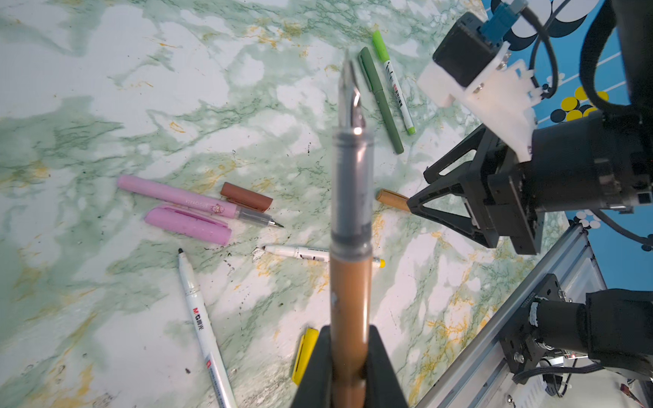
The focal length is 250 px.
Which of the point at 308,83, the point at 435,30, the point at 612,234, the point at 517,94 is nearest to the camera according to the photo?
the point at 517,94

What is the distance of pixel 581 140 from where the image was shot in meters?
0.14

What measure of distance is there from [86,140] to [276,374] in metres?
0.22

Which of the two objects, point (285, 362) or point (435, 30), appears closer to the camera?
point (285, 362)

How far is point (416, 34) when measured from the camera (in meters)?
0.39

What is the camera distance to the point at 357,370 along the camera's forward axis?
0.07 metres

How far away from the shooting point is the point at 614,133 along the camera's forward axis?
0.13m

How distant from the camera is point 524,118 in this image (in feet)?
0.53

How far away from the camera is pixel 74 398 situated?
0.561 feet

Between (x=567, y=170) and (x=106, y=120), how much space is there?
319mm

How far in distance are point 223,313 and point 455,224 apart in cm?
20.0

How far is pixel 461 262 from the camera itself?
13.38 inches

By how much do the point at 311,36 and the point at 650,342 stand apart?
0.50m

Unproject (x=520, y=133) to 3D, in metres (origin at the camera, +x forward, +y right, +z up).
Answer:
(0.159, 0.131, 0.045)

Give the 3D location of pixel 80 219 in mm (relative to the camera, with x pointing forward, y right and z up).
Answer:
(186, -163, -9)

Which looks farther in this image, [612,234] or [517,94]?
[612,234]

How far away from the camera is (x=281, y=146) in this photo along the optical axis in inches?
10.12

